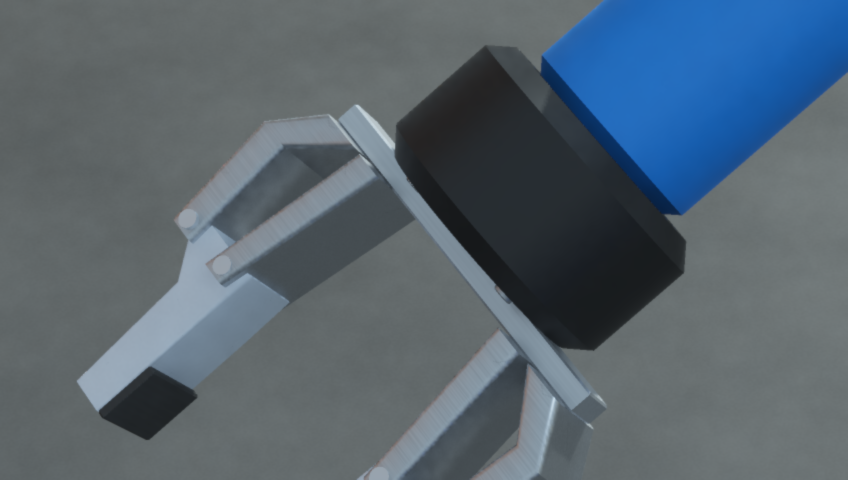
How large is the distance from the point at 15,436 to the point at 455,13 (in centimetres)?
27.2

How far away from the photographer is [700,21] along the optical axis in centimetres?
53.5

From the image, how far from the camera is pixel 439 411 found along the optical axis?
539 mm

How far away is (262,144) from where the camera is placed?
57.6 centimetres

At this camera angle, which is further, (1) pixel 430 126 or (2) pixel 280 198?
(2) pixel 280 198

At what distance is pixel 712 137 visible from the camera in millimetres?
540

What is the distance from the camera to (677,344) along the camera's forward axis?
76.4cm

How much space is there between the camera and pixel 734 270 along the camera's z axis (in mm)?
794

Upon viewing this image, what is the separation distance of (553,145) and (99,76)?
1.325ft

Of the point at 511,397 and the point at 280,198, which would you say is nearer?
the point at 511,397

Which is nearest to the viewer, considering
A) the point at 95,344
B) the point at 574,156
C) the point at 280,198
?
the point at 574,156

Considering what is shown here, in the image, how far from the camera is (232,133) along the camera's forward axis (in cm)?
87.0

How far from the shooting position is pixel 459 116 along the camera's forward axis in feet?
1.769

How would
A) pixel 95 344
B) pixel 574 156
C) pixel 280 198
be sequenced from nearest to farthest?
pixel 574 156
pixel 280 198
pixel 95 344

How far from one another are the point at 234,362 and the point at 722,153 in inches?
10.10

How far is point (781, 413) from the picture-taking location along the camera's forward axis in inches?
28.94

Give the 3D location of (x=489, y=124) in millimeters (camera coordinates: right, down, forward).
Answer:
(14, -24, 534)

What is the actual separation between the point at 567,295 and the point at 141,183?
0.336 metres

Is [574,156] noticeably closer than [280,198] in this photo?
Yes

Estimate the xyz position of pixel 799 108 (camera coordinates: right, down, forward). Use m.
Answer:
(0.080, -0.028, 0.549)

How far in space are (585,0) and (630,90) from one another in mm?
406

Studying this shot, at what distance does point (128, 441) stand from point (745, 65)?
0.268m

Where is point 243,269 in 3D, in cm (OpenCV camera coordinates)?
(-4.0, 0.7, 56.8)
